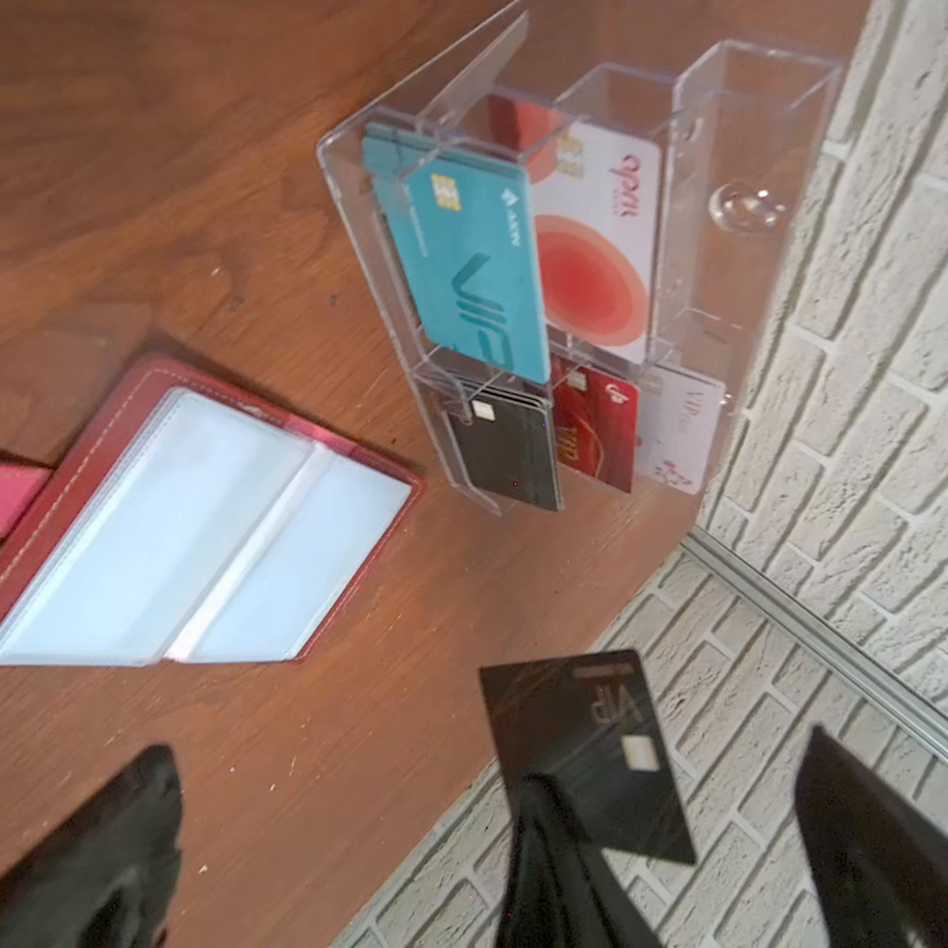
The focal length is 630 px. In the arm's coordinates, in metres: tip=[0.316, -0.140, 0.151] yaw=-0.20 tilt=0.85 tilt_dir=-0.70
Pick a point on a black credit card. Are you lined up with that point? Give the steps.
Black credit card: at (590, 749)
Where the gripper would land, going straight down: (96, 316)
Offset right in the picture ≈ 0.047 m
Offset up in the picture ≈ -0.110 m
Picture right, in the arm's axes = (cos(yaw), sin(yaw)) = (cos(-0.20), sin(-0.20)) = (0.980, -0.199)
Picture up, in the arm's axes = (-sin(yaw), cos(yaw)) = (0.199, 0.980)
Move = offset right · picture right + offset up · picture up = 0.047 · (0.980, -0.199) + (-0.110) · (0.199, 0.980) = (0.024, -0.117) m
Goal = tip + move = (0.316, -0.140) + (0.024, -0.117) = (0.340, -0.257) m
Distance to move = √(0.024² + (-0.117)²) = 0.119 m
Lined up (within 0.02 m)? 0.119 ≥ 0.02, so no
